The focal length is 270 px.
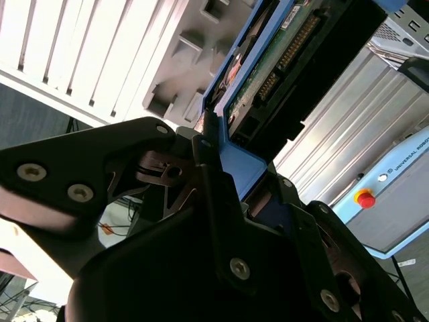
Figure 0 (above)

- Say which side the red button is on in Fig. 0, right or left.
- right
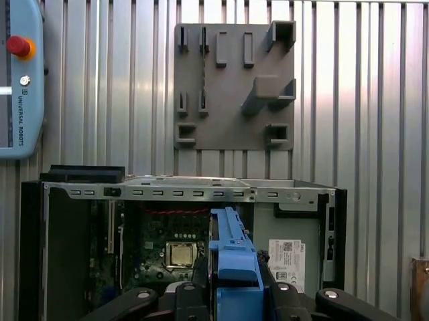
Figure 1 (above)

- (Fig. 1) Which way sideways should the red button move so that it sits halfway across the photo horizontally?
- right
